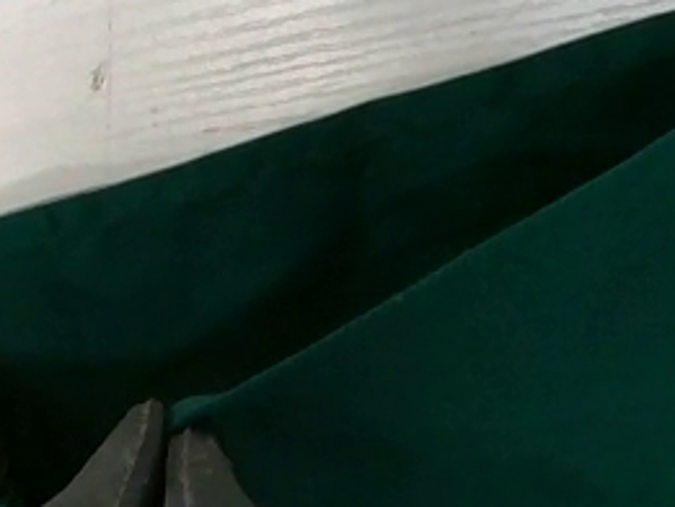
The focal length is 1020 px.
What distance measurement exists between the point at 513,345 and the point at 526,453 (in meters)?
0.023

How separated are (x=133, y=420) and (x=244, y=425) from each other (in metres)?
0.057

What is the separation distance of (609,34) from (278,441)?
0.101 m

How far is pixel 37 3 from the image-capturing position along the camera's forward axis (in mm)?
219

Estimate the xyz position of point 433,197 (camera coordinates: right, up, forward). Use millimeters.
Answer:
(19, 11, 213)

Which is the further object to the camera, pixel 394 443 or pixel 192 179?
pixel 192 179

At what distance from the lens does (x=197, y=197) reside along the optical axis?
219mm

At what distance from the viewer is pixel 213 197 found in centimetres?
21.8

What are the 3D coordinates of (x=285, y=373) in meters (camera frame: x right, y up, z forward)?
(-0.010, -0.022, 0.188)

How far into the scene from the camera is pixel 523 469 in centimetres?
20.1

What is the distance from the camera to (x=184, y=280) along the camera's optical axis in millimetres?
221

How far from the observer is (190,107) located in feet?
0.724

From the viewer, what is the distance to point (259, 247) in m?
0.218

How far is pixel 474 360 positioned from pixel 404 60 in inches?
2.53

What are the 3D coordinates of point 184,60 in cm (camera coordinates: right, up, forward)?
(-3.3, 4.1, 21.9)

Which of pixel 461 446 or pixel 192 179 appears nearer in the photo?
pixel 461 446

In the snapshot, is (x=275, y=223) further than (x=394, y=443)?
Yes

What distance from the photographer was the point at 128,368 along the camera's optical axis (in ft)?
0.738

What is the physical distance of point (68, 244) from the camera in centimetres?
22.2

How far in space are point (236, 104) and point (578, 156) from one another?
71mm
